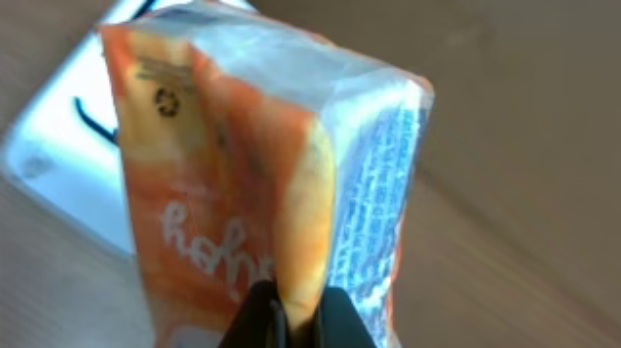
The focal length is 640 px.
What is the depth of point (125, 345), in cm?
31.1
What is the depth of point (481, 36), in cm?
32.8
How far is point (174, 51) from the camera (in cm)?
10.2
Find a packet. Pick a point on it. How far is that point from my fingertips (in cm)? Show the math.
Where the fingertips would meet: at (305, 318), depth ~ 9.5 cm
Packet: at (270, 124), depth ~ 8.9 cm
Forward = object depth - fingertip depth = 8.9 - 9.5 = -0.6 cm
Right of the fingertips ~ -0.5 cm
Down from the fingertips ~ -2.9 cm
Total distance = sqrt(forward**2 + right**2 + down**2) = sqrt((-0.6)**2 + (-0.5)**2 + (-2.9)**2) = 3.0 cm
